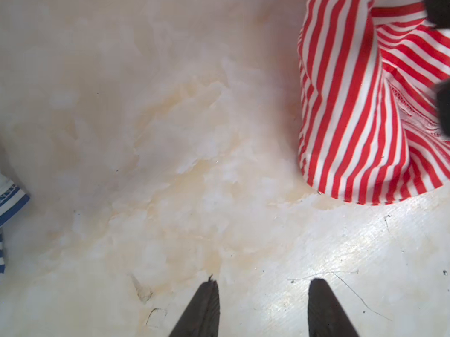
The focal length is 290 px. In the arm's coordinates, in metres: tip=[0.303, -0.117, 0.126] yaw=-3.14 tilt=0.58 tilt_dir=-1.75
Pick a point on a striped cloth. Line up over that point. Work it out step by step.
Striped cloth: at (377, 154)
Spot straight below the gripper: (235, 232)
Error right in the picture ≈ 0.083 m
Error up in the picture ≈ 0.051 m
Picture right, in the arm's axes = (cos(yaw), sin(yaw)) = (cos(-3.14), sin(-3.14)) = (-1.000, -0.002)
Picture up, in the arm's axes = (-sin(yaw), cos(yaw)) = (0.002, -1.000)
Move = error right × picture right + error up × picture up = 0.083 × (-1.000, -0.002) + 0.051 × (0.002, -1.000) = (-0.083, -0.051) m
New position = tip + move = (0.303, -0.117) + (-0.083, -0.051) = (0.220, -0.168) m
Distance to move = √((-0.083)² + (-0.051)²) = 0.097 m
Lined up before moving (within 0.02 m)? 0.097 ≥ 0.02, so no
